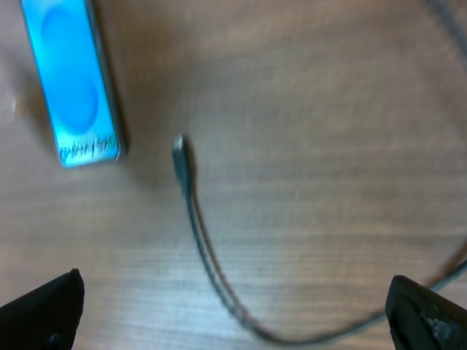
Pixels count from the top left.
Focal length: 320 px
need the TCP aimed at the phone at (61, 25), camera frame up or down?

up

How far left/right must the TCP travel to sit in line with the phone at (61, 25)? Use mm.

131 to the left

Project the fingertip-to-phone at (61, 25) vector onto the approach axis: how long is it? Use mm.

186

